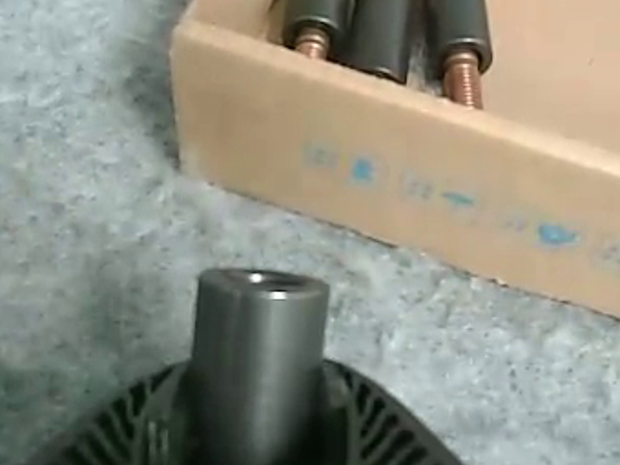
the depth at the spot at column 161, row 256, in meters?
0.197 m.
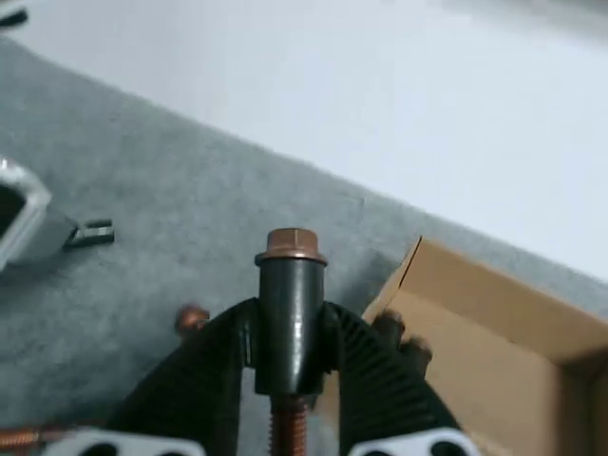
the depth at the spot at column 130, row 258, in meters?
0.299 m.
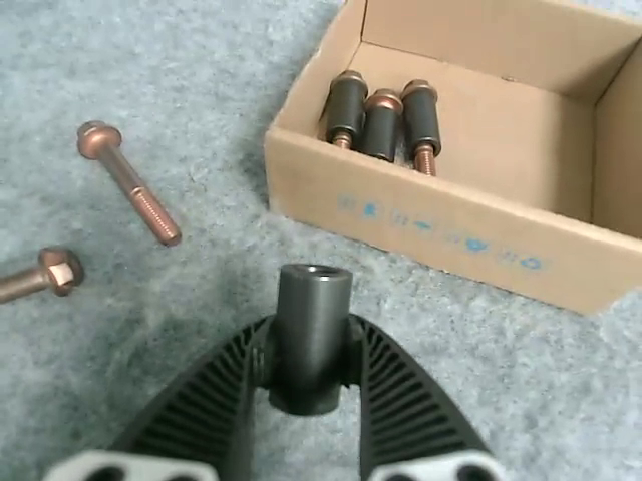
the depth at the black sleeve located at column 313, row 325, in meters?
0.115 m.
